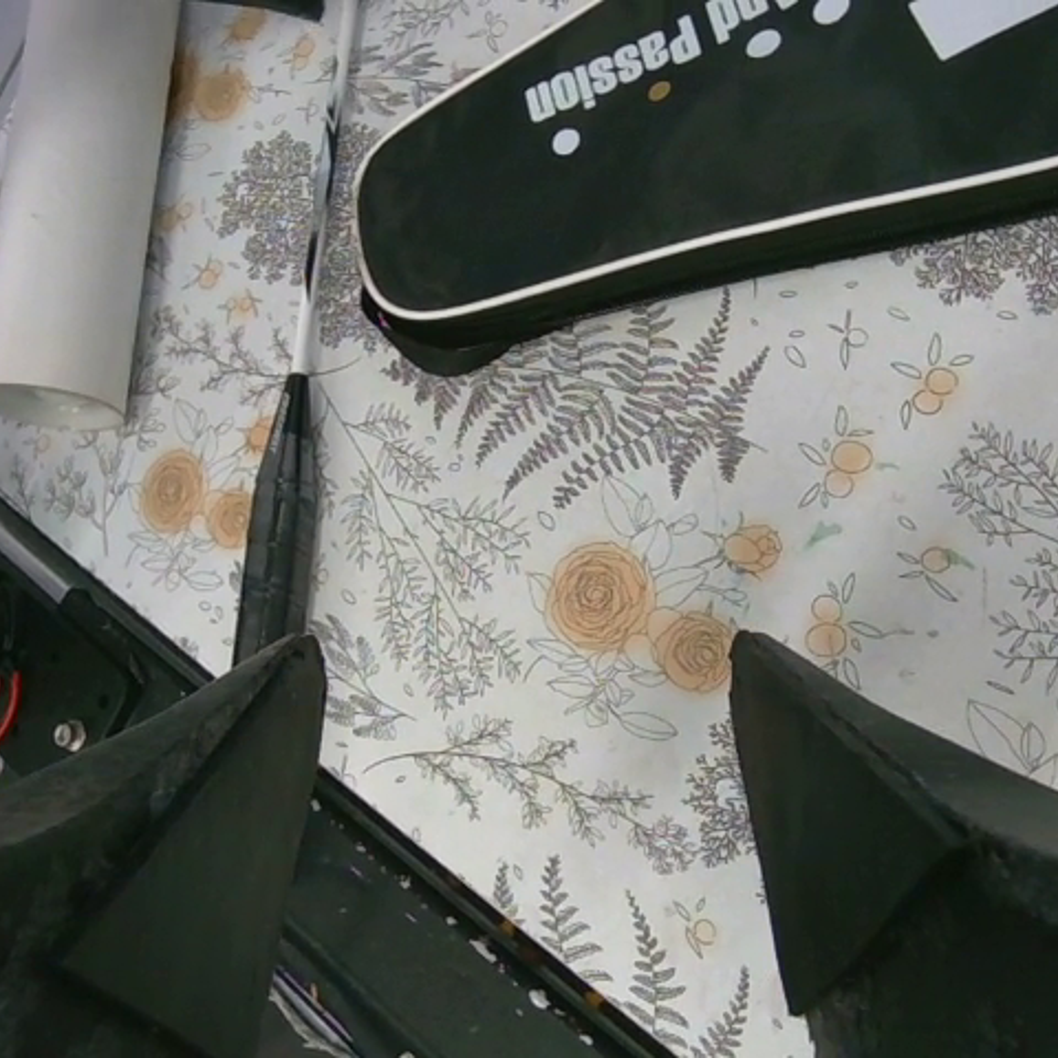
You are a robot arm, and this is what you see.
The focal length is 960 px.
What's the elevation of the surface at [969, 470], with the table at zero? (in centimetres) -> about 0.0 centimetres
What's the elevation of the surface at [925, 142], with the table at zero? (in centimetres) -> about 2.1 centimetres
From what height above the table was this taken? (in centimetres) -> about 31.9 centimetres
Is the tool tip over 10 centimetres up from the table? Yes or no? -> yes
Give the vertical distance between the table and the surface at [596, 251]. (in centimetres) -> about 2.4 centimetres
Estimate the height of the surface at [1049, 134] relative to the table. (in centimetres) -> about 1.8 centimetres
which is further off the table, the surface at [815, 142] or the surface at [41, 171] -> the surface at [41, 171]
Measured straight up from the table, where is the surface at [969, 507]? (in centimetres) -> about 0.0 centimetres
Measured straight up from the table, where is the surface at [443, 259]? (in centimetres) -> about 2.6 centimetres
